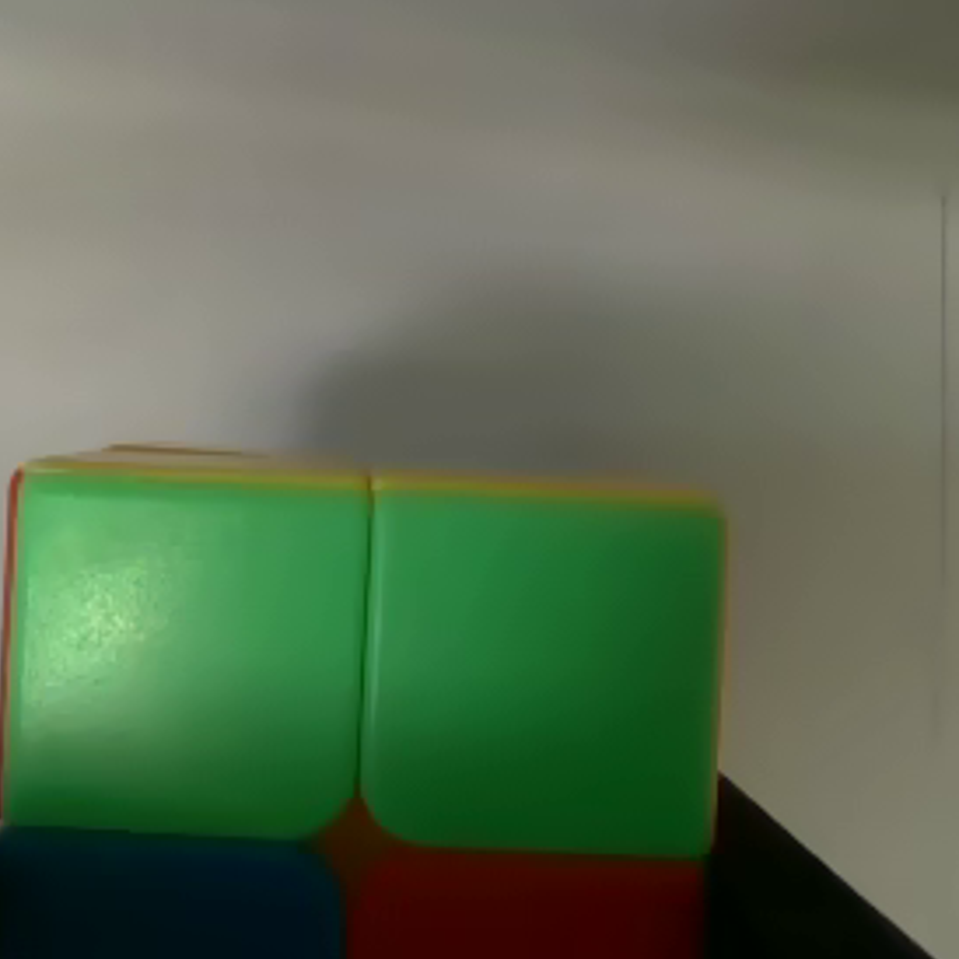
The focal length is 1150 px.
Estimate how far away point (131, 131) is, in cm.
18.9
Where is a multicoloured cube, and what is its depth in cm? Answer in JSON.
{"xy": [365, 670], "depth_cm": 7.9}
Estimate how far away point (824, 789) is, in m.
0.165
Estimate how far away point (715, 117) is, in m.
0.197
